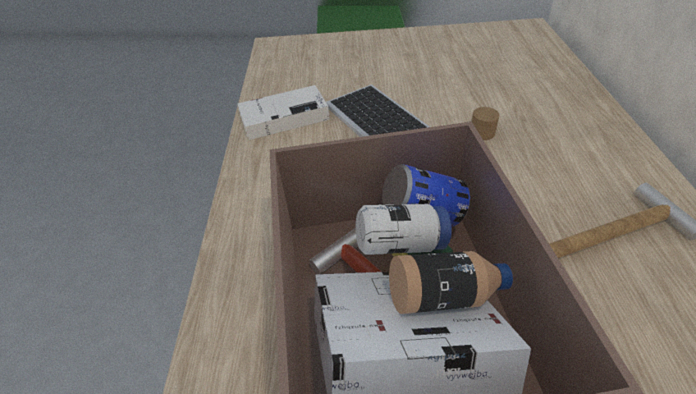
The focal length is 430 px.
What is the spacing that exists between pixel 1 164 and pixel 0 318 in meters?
0.969

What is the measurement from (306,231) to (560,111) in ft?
2.043

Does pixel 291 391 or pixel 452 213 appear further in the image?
pixel 452 213

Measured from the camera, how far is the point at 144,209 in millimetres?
1801

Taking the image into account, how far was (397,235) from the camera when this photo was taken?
51.7cm

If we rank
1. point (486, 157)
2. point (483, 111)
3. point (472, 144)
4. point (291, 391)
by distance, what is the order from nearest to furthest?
point (291, 391) < point (486, 157) < point (472, 144) < point (483, 111)

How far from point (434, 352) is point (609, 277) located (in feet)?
1.230

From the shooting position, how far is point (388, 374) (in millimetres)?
405

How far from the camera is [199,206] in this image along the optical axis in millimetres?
1798

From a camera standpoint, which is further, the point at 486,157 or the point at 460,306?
the point at 486,157

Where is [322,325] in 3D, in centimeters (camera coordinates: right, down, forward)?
(-2.7, 14.1, 47.0)

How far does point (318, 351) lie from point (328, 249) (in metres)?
0.154

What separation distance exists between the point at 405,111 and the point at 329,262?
1.412ft

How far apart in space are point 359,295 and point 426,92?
64.9 centimetres

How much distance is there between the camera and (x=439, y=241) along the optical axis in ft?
1.766

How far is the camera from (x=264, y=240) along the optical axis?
0.717 m

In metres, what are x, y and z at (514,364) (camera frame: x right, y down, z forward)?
(0.165, 0.167, 0.428)

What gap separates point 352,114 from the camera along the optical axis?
3.086ft

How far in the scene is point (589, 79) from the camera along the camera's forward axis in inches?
40.10

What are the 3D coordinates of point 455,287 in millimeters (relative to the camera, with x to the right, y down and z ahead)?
(114, 96, 453)

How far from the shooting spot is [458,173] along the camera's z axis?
698mm

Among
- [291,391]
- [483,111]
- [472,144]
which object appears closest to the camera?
[291,391]

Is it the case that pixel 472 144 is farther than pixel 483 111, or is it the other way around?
pixel 483 111
